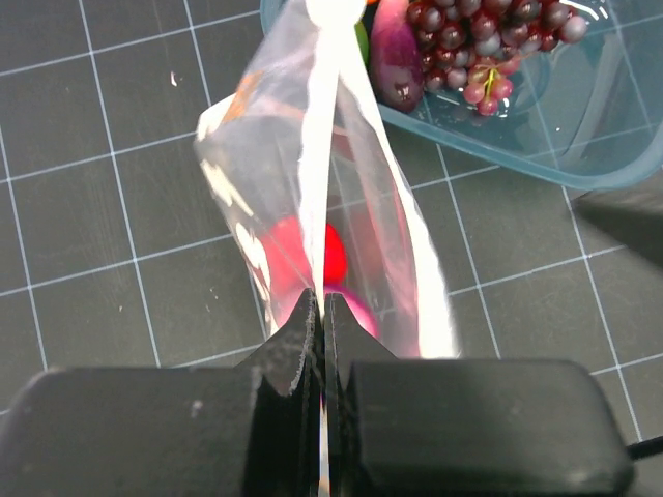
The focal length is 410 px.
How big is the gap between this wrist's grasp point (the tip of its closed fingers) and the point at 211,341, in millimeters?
265

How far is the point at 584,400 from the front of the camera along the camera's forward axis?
0.032 m

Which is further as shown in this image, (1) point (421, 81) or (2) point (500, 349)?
(2) point (500, 349)

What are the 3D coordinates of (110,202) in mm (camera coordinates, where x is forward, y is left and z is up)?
(391, 215, 47)

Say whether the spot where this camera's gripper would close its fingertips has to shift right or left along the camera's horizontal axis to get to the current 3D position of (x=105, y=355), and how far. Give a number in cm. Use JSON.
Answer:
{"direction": "left", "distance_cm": 21.0}

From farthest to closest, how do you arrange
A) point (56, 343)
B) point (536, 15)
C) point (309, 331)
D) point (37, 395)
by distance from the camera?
point (56, 343) > point (536, 15) > point (309, 331) > point (37, 395)

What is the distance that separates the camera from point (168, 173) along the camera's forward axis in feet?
1.292

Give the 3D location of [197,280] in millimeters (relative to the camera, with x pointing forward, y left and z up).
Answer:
(385, 128, -28)

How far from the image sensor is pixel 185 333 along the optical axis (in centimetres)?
38.1

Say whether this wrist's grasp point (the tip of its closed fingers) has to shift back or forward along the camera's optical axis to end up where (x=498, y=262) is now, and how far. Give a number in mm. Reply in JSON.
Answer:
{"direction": "forward", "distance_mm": 240}

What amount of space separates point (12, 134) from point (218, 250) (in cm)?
23.5

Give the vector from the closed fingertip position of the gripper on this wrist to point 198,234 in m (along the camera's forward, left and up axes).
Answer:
(0.240, 0.125, 0.034)

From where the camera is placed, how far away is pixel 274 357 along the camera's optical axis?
8.6 centimetres

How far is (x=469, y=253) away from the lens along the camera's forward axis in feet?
1.279

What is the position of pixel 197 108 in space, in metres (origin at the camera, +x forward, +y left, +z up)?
(0.400, 0.133, 0.141)

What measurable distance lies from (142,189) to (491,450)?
41.8cm

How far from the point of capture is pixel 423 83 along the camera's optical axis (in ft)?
1.134

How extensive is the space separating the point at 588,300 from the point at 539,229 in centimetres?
8.3

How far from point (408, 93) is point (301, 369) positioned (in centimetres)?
30.9

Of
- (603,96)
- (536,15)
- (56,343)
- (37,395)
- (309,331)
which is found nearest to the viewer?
(37,395)

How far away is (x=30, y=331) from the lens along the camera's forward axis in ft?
1.245

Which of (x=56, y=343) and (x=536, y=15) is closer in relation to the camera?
(x=536, y=15)

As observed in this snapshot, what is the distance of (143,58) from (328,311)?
1.309ft

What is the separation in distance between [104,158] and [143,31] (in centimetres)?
13.6

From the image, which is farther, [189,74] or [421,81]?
[189,74]

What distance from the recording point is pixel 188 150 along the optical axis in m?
0.396

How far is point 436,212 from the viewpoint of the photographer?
0.393 meters
